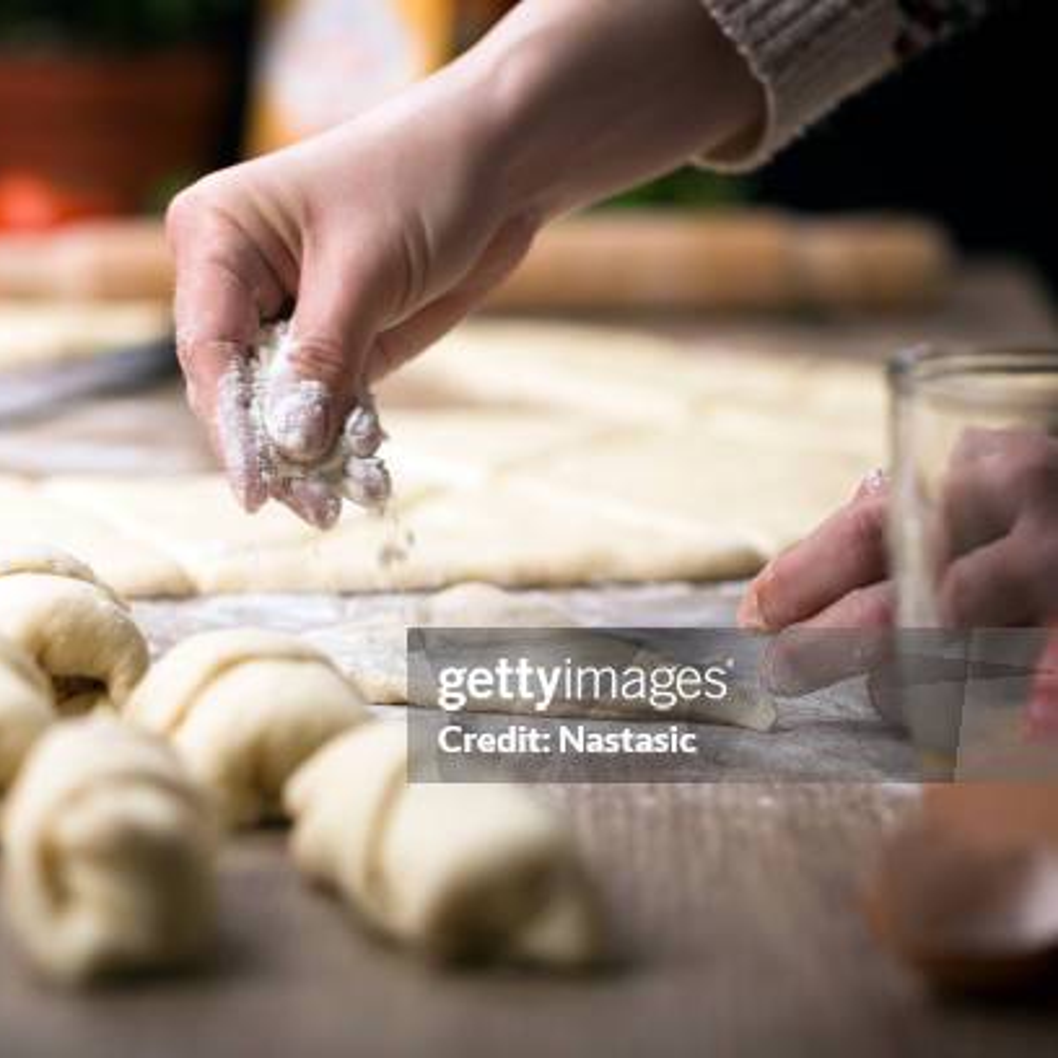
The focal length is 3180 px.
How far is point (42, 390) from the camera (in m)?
1.129
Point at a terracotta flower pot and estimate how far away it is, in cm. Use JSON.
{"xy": [89, 115], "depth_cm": 147.7}
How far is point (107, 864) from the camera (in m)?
0.719
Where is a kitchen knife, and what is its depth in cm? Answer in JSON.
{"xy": [37, 390], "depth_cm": 112.8}
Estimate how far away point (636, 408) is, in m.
1.129
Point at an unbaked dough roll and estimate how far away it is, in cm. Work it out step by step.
Pixel: (442, 857)
Endpoints: (291, 781), (597, 937)
Size in the image = sqrt((597 - 291)^2 + (937 - 781)^2) = 343 px
Physical size ≈ 7.9 cm
Distance from the camera = focal length * physical size / size in the image = 3180 * 7.9 / 343 = 73.2 cm
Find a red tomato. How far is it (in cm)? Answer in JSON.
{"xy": [32, 206], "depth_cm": 140.9}
